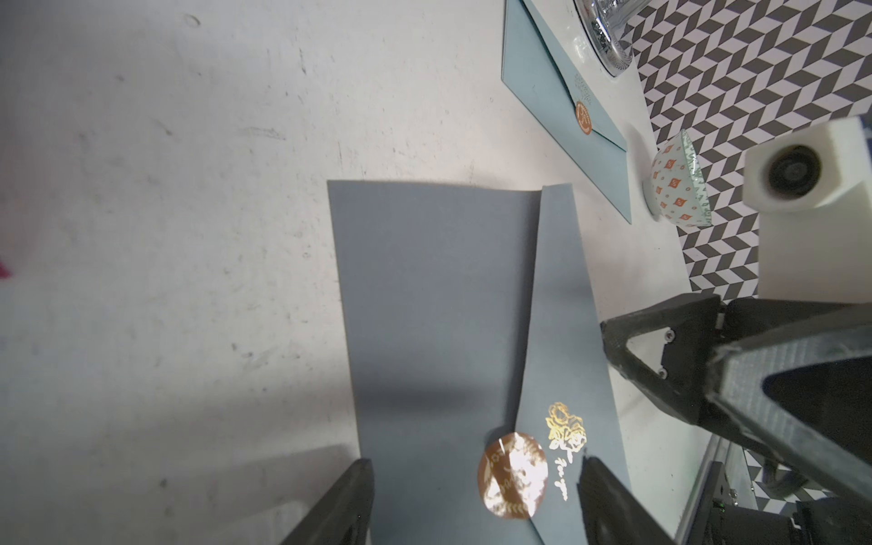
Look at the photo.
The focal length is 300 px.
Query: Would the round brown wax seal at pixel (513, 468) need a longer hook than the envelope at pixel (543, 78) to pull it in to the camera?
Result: no
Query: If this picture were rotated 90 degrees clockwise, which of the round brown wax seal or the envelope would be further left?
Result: the round brown wax seal
